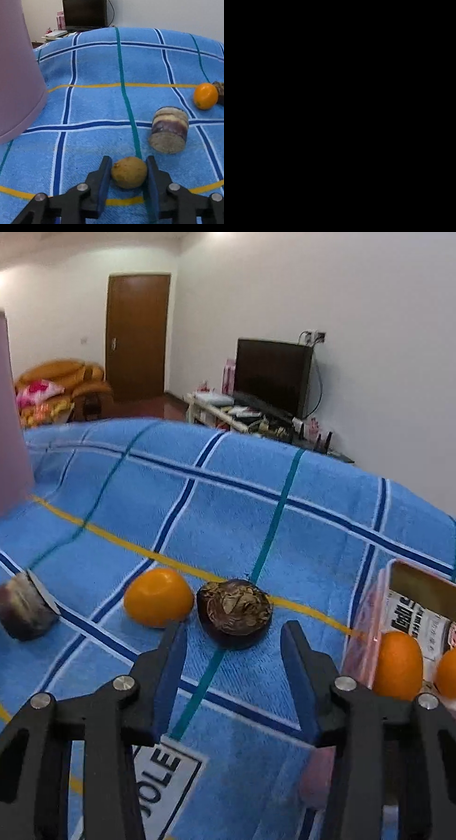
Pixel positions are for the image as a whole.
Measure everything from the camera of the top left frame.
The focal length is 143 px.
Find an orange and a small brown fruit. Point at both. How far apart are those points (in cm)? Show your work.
Orange: at (205, 95), depth ≈ 16.8 cm
Small brown fruit: at (129, 172), depth ≈ 10.1 cm
Gap in the image plane ≈ 12.6 cm
Depth gap = 16.8 − 10.1 = 6.7 cm
Distance = √(gap in the image plane² + depth gap²) = √(12.6² + 6.7²) = 14.3 cm
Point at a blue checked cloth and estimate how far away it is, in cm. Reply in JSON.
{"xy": [95, 70], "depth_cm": 20.8}
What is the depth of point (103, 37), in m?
0.21
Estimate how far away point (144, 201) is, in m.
0.10
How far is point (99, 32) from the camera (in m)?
0.22
